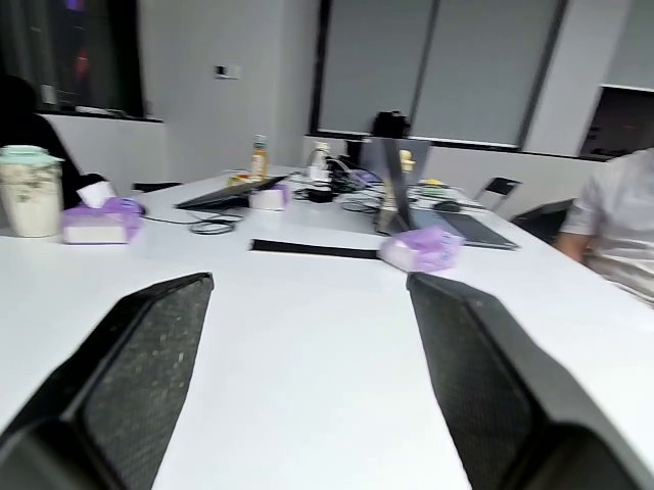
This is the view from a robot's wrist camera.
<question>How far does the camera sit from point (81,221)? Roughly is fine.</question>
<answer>Around 0.54 meters.</answer>
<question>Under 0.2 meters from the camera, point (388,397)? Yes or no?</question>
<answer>No.</answer>
